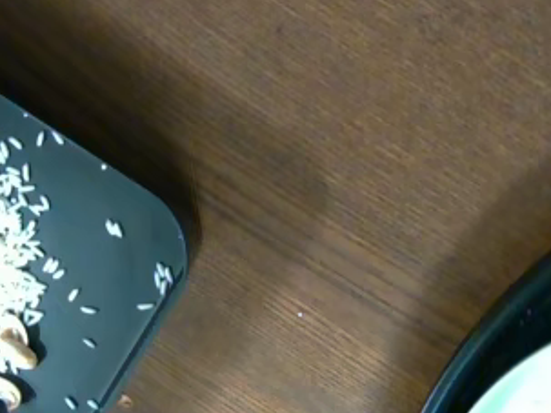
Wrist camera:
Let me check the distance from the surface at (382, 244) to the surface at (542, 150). roughly 2.7 in
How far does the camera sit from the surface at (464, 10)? roughly 8.5 in
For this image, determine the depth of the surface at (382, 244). roughly 9.1 in
